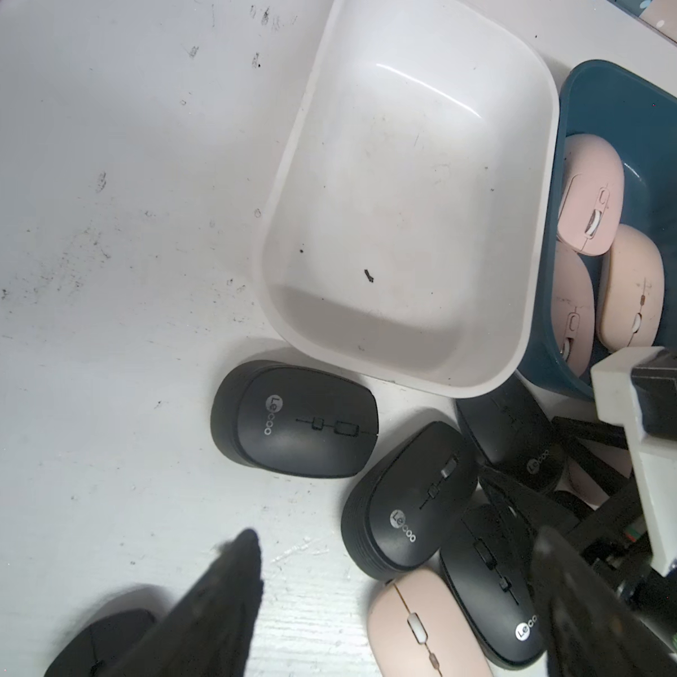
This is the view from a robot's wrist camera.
the black mouse @ x=406, y=501 measured width (centimetres)	6.0
the black mouse @ x=406, y=501 len (centimetres)	9.8
proximity winner the black mouse @ x=406, y=501 vs the blue bin @ x=613, y=106	black mouse
